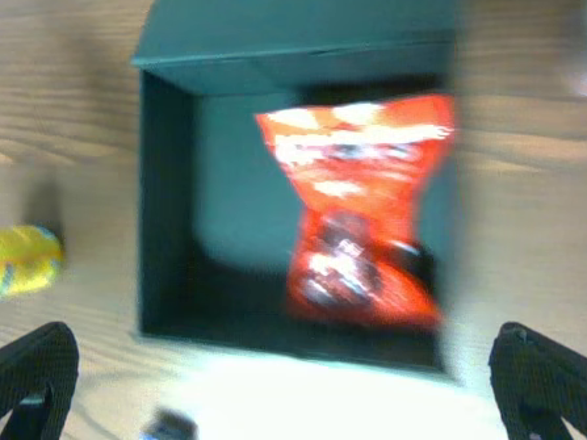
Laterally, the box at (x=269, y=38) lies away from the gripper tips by 0.9cm to the left.
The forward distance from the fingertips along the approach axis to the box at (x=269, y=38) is 20.1cm.
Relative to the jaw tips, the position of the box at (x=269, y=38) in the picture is higher.
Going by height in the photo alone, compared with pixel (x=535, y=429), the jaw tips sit higher.
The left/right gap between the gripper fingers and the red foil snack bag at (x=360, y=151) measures 4.7cm to the right.
